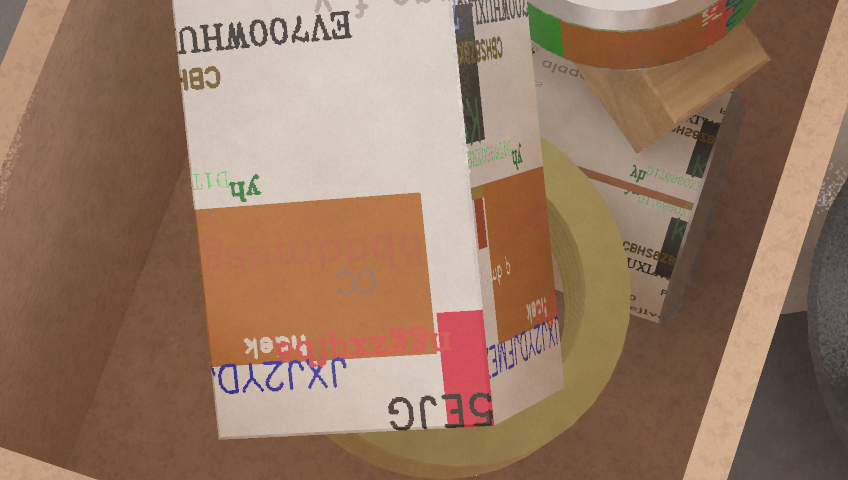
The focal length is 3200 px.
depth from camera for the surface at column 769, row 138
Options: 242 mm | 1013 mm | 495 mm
1013 mm

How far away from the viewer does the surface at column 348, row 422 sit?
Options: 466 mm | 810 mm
810 mm

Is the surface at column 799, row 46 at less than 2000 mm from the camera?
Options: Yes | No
Yes

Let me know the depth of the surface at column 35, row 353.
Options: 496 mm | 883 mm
883 mm

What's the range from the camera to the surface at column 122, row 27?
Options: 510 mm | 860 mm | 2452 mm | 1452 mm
860 mm

